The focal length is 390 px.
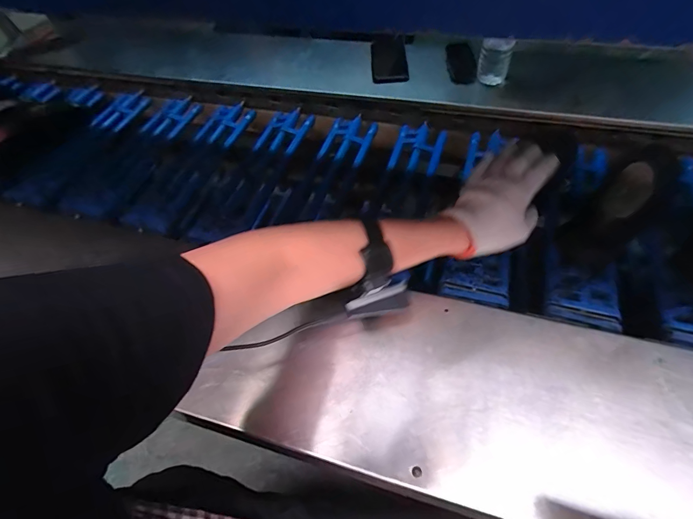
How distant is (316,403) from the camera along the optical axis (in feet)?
1.469

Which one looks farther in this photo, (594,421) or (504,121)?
(504,121)

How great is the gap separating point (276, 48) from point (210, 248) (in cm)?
84.3

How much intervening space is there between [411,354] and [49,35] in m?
1.187

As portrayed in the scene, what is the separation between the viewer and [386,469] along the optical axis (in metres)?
0.407

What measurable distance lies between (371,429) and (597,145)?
643 mm

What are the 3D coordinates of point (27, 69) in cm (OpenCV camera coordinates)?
(-86.3, -51.6, 106.4)

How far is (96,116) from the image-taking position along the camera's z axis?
0.879m

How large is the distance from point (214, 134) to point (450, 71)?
1.712 feet

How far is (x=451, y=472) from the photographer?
399mm

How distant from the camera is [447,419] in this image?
427 mm

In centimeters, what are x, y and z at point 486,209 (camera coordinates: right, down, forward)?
(16.3, -5.8, 45.6)

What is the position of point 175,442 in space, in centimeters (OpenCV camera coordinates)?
(-49.2, 52.9, 113.1)

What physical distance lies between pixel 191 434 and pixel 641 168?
122.8cm

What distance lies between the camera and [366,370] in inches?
18.39

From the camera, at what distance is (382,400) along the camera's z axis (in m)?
0.446

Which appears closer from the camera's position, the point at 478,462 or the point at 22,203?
the point at 478,462

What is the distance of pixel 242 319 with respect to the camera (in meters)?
0.320

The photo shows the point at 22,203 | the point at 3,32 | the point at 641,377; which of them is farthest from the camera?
the point at 3,32

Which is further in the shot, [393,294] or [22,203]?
[22,203]

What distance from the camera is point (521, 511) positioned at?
37.5 centimetres

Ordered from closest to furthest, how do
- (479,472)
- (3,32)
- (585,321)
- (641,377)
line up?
(479,472)
(641,377)
(585,321)
(3,32)

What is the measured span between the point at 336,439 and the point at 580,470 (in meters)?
0.244
